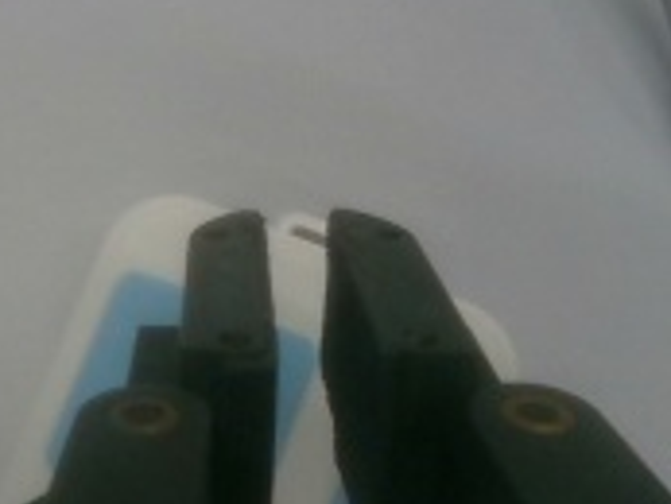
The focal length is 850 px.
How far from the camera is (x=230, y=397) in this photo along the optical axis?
0.241ft

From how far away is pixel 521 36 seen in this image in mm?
181

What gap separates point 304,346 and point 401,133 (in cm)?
5.7

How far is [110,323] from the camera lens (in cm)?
13.3

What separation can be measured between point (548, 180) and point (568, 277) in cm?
2.0

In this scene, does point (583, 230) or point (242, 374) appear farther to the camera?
point (583, 230)

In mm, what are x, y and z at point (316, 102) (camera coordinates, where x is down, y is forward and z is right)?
(-31, 173, -4)

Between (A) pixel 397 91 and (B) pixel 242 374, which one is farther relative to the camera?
(A) pixel 397 91

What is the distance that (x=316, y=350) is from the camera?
137 mm

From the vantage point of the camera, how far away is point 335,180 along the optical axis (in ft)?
0.56

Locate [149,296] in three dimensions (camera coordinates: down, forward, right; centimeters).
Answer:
(0.7, 13.5, -3.0)

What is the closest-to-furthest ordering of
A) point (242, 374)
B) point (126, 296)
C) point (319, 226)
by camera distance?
1. point (242, 374)
2. point (126, 296)
3. point (319, 226)

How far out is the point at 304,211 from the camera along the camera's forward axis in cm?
16.9

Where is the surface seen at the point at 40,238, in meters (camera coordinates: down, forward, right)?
(-0.003, 0.162, -0.059)

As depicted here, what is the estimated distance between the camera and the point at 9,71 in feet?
0.54

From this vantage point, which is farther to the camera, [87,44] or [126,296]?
[87,44]

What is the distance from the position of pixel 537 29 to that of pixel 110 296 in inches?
4.18

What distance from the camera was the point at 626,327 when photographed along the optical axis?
6.86 inches

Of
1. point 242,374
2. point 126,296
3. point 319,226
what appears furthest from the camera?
point 319,226

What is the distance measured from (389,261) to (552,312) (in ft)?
0.30

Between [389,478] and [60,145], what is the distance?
0.11 m

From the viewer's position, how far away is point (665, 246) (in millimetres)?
178
